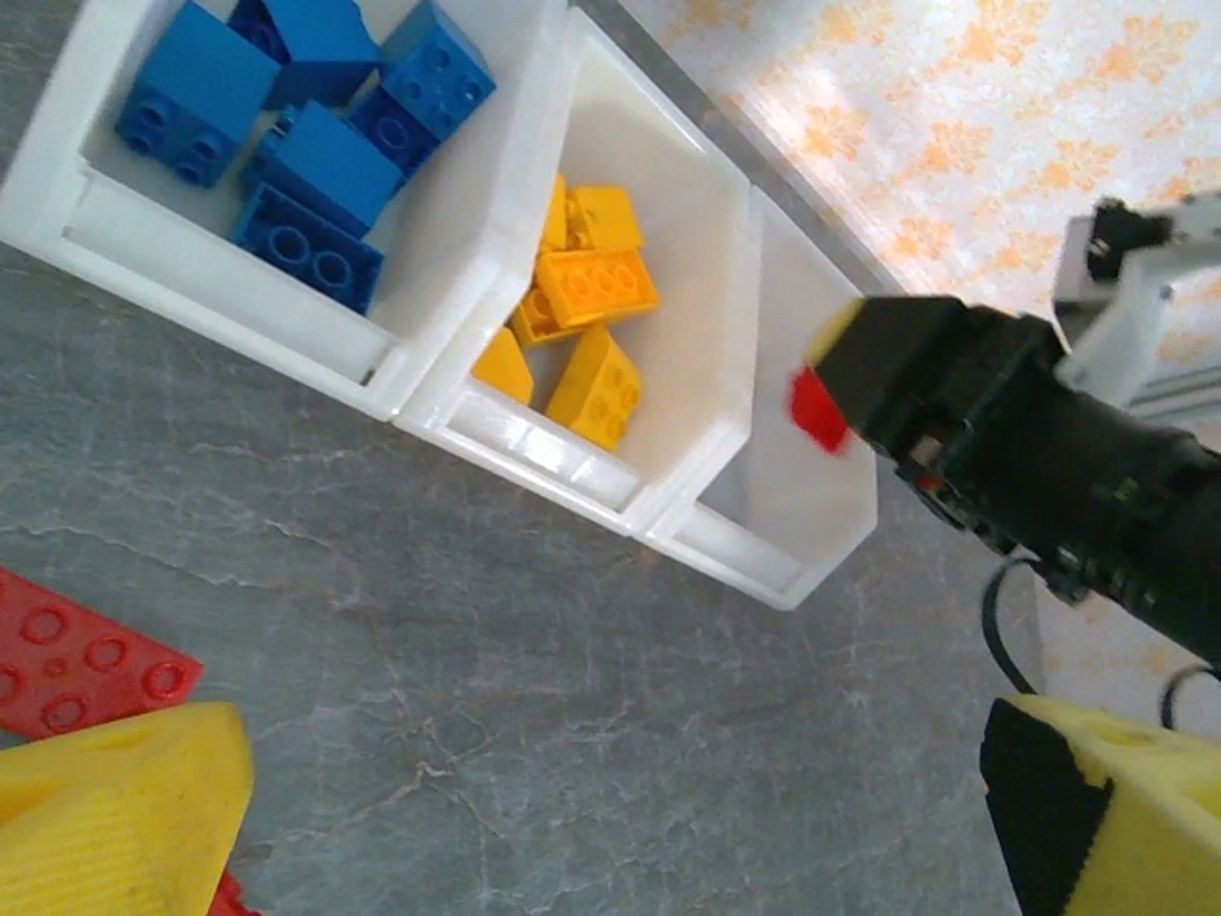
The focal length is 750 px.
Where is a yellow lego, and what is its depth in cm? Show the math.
Location: (596, 399)
Endpoints: (567, 369), (638, 404)
Apparent span = sqrt((638 - 567)^2 + (404 - 369)^2) = 79 px
Physical span ≈ 3.6 cm
Distance = focal length * physical span / apparent span = 750 * 3.6 / 79 = 34.2 cm
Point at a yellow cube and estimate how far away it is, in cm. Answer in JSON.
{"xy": [603, 224], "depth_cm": 35.4}
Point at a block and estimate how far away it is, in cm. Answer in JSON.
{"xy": [201, 86], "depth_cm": 23.3}
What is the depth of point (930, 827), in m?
0.51
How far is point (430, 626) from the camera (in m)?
0.28
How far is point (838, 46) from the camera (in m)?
0.52
